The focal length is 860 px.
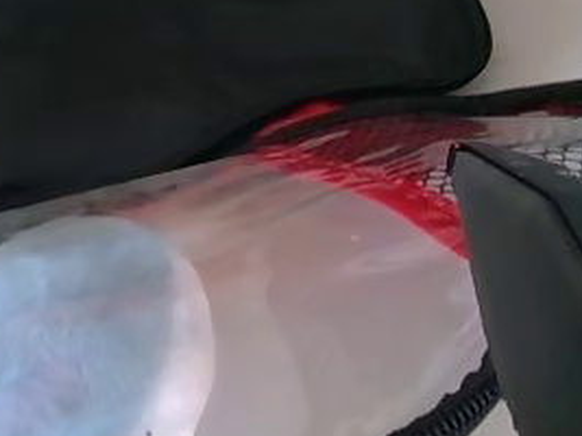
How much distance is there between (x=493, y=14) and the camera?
36.2cm

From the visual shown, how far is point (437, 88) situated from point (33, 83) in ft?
0.507

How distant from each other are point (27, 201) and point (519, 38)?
0.202 metres

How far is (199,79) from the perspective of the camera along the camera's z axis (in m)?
0.334

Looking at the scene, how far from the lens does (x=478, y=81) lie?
343 millimetres

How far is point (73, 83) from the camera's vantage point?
0.324 metres

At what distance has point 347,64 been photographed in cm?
34.3

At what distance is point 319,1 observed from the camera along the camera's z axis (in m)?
0.359

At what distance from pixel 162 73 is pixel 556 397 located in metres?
0.258

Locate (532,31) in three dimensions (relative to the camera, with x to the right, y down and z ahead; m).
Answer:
(0.094, -0.075, 0.358)

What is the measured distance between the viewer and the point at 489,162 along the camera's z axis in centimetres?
11.8

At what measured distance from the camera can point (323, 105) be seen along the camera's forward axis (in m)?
0.331

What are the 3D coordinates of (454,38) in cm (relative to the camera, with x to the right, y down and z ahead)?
(6.4, -7.2, 35.4)

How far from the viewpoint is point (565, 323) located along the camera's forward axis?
99 mm

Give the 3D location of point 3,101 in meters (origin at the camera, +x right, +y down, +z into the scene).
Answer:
(-0.109, -0.044, 0.316)
